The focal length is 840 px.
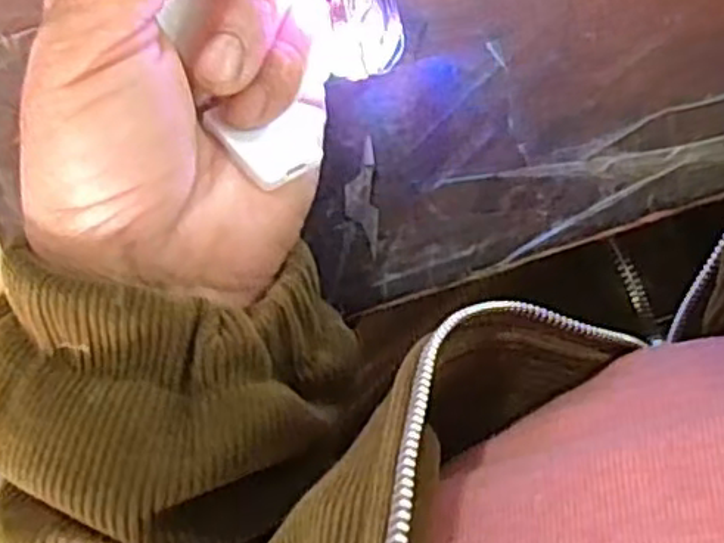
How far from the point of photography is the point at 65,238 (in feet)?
0.644

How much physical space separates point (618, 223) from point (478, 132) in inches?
2.03

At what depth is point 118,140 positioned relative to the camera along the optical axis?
7.33 inches

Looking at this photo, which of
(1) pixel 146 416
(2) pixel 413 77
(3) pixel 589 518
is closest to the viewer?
(3) pixel 589 518

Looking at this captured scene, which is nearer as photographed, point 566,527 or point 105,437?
point 566,527

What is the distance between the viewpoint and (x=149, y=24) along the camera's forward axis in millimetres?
187

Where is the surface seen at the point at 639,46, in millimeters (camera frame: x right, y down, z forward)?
(83, -68, 244)

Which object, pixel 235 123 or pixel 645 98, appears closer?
pixel 235 123

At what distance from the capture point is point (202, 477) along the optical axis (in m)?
0.197

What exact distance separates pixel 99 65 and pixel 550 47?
0.436 feet

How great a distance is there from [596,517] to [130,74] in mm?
136

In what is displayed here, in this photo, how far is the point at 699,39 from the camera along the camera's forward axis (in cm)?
24.0

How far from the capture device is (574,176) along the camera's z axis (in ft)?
0.825

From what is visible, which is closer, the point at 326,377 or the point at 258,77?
the point at 258,77

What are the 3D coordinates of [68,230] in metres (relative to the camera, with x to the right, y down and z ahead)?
(-0.066, -0.009, 0.195)

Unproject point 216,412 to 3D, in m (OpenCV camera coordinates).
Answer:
(-0.033, 0.033, 0.198)

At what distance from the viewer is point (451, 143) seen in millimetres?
257

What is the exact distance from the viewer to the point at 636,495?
0.562 feet

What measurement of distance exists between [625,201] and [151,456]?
0.153 metres

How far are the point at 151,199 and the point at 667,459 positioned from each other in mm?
128

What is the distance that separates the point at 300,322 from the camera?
8.69 inches

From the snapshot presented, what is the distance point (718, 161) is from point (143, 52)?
165mm

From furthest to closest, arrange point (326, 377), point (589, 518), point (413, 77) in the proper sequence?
point (413, 77)
point (326, 377)
point (589, 518)
